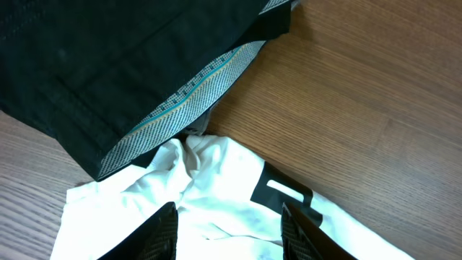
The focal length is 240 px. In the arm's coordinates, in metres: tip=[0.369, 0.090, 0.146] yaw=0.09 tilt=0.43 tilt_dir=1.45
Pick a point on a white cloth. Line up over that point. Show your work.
White cloth: pixel (201, 175)
Spot straight below the gripper: (216, 157)
Offset right in the picture ~ -0.016 m
Offset up in the picture ~ -0.018 m
Picture right, in the arm's axes = (cos(yaw), sin(yaw)) = (cos(0.09), sin(0.09)) = (0.996, 0.090)
Picture up, in the arm's axes = (-sin(yaw), cos(yaw)) = (-0.090, 0.996)
Move = offset right * picture right + offset up * picture up = -0.016 * (0.996, 0.090) + (-0.018) * (-0.090, 0.996) = (-0.014, -0.019) m
New position = tip + move = (0.369, 0.090) + (-0.014, -0.019) = (0.355, 0.071) m
Distance to move = sqrt((-0.014)**2 + (-0.019)**2) = 0.024 m
Already lined up (within 0.02 m)? 0.024 >= 0.02, so no
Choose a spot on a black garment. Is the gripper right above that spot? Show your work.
Black garment: pixel (99, 56)
Spot straight below the gripper: (216, 157)
Offset right in the picture ~ -0.072 m
Offset up in the picture ~ 0.076 m
Picture right, in the arm's axes = (cos(yaw), sin(yaw)) = (cos(0.09), sin(0.09)) = (0.996, 0.090)
Picture up, in the arm's axes = (-sin(yaw), cos(yaw)) = (-0.090, 0.996)
Move = offset right * picture right + offset up * picture up = -0.072 * (0.996, 0.090) + 0.076 * (-0.090, 0.996) = (-0.079, 0.069) m
New position = tip + move = (0.369, 0.090) + (-0.079, 0.069) = (0.290, 0.159) m
Distance to move = sqrt((-0.079)**2 + 0.069**2) = 0.105 m
Lined up (within 0.02 m)? 0.105 >= 0.02, so no
